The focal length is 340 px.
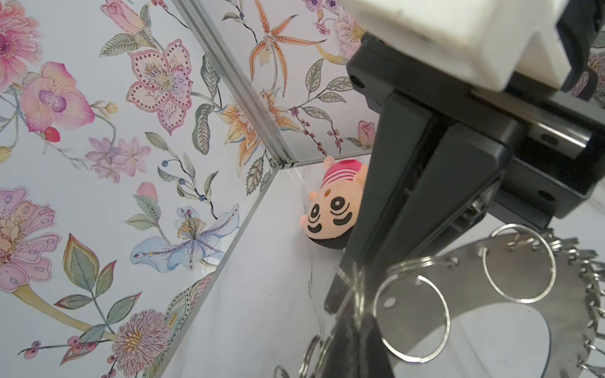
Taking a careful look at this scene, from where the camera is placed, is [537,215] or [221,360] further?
[221,360]

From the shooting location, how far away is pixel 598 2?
120 millimetres

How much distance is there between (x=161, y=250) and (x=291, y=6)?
497 millimetres

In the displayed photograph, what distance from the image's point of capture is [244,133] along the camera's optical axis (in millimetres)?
863

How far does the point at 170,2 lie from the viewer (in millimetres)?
717

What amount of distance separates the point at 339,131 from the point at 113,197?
1.534 ft

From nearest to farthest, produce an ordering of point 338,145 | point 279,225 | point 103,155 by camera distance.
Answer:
point 103,155, point 279,225, point 338,145

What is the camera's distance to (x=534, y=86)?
0.102 m

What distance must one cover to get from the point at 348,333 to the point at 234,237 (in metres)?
0.742

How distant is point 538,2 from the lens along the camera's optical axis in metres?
0.053

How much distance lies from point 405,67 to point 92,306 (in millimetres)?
632

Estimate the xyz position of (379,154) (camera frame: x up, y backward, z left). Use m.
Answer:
(0.012, -0.122, -0.029)

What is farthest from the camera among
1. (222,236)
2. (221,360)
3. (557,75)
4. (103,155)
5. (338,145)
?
(338,145)

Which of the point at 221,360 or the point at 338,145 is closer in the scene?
the point at 221,360

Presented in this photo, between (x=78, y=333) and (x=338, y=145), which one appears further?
(x=338, y=145)

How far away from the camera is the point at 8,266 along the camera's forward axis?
1.743 feet

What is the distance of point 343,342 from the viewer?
86 millimetres

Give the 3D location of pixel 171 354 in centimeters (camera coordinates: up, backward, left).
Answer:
(-25.8, -66.6, 21.4)

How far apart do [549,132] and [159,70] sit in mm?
724

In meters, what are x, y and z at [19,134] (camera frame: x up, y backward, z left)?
(0.077, -0.540, 0.386)

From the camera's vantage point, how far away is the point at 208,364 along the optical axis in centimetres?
58.1

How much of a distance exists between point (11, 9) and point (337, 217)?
0.541m

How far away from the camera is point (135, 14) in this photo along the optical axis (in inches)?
26.14
